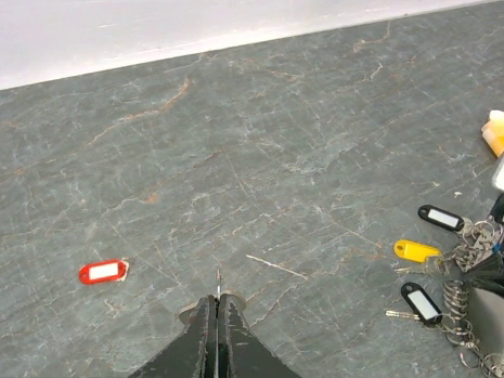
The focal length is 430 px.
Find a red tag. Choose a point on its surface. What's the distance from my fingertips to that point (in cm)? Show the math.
Where the fingertips would meet: pixel (218, 303), depth ≈ 14.9 cm
Red tag: pixel (110, 270), depth ≈ 44.1 cm
Ahead = object depth - fingertip depth = 44.1 - 14.9 = 29.2 cm
Right of the fingertips ≈ -11.6 cm
Down from the fingertips ≈ 0.2 cm
Distance = √(ahead² + right² + down²) = √(29.2² + (-11.6)² + 0.2²) = 31.4 cm
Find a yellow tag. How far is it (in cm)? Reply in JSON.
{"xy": [415, 251], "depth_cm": 44.0}
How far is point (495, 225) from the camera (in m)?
0.45
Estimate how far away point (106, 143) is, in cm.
54.9
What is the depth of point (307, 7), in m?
0.65
